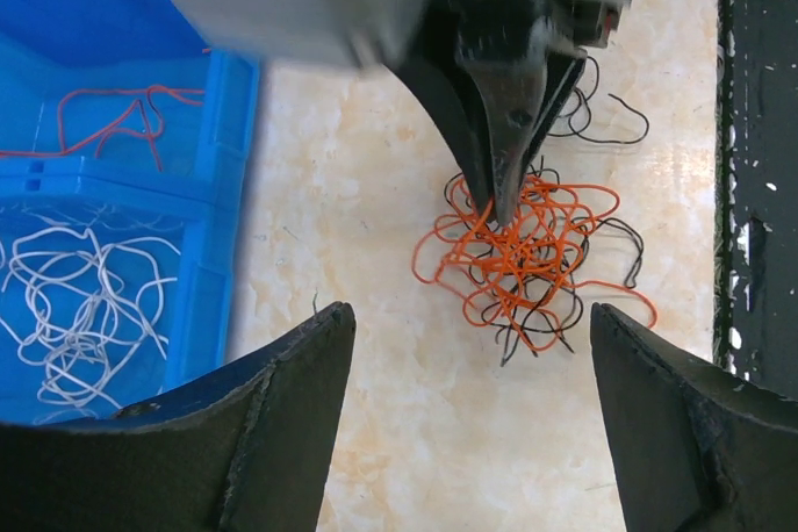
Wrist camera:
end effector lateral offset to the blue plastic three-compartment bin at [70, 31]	left 309 millimetres
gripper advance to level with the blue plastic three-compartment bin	294 millimetres
